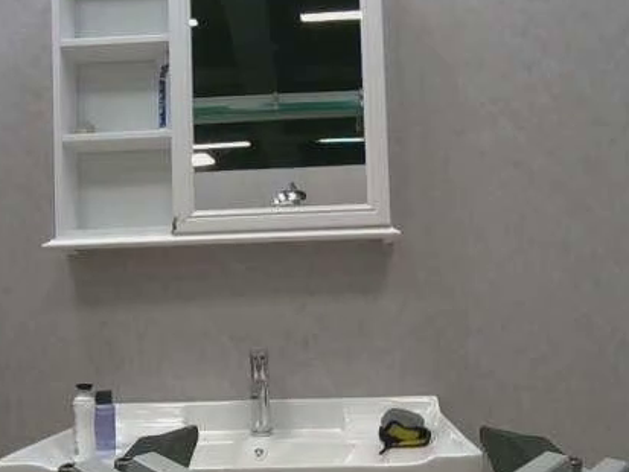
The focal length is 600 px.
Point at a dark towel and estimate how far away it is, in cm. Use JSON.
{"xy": [405, 427], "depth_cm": 118.5}
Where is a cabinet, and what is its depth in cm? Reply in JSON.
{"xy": [111, 99], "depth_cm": 142.2}
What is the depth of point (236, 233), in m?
1.304
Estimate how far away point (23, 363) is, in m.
1.434
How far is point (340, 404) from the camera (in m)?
1.380
